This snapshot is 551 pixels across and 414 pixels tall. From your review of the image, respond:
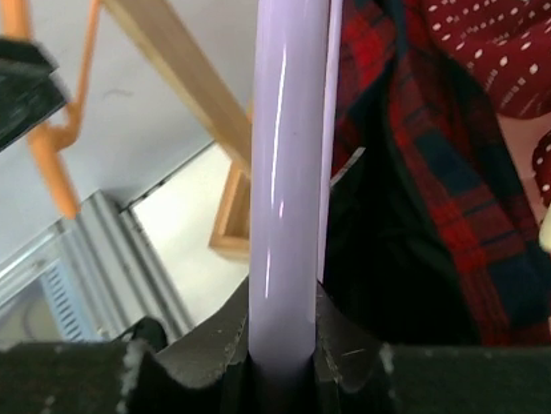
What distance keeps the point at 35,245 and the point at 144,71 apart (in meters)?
0.294

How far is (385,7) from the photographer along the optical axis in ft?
0.956

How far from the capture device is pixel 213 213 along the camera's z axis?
26.78 inches

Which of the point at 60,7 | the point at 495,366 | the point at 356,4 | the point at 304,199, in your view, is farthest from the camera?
the point at 60,7

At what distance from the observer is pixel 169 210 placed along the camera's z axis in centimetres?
70.4

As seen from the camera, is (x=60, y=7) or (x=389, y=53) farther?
(x=60, y=7)

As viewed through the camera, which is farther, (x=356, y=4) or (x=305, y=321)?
(x=356, y=4)

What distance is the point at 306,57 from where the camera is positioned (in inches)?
3.17

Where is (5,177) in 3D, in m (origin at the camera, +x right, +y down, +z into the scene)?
(-0.340, -0.035, 0.652)

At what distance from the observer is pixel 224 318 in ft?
0.333

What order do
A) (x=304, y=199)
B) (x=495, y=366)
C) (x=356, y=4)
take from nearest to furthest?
1. (x=495, y=366)
2. (x=304, y=199)
3. (x=356, y=4)

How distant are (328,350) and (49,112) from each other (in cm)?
12.2

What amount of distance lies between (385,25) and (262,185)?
0.241 m

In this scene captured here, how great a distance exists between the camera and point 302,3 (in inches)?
3.15

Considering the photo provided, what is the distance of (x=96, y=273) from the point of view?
2.198 ft

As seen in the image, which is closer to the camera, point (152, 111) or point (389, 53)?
point (389, 53)

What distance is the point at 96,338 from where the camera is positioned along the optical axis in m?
0.640

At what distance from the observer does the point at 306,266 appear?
83 mm

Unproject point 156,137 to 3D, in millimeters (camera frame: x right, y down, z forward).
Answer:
(-169, -95, 736)

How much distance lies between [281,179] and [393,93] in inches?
9.17

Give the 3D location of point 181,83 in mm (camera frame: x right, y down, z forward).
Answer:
(-84, -108, 460)

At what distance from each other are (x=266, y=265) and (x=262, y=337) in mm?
12

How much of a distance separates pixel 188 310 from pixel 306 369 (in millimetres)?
573
